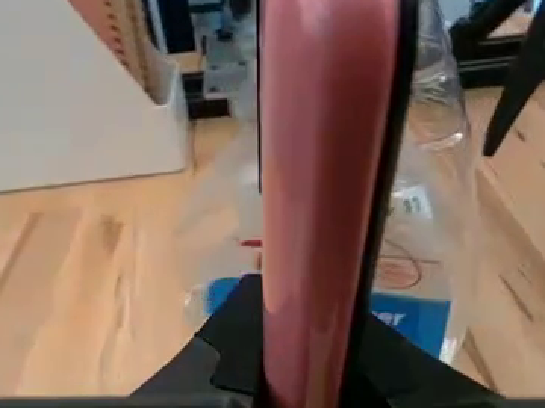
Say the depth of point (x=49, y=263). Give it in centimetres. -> Approx. 33.7 centimetres.
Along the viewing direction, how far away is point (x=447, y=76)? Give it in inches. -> Approx. 7.6 inches.
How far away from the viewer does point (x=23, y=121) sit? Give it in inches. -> Approx. 14.7 inches.
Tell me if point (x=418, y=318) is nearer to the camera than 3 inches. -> No.
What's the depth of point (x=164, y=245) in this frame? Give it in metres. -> Approx. 0.344 metres.
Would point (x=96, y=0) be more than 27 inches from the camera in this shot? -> No.
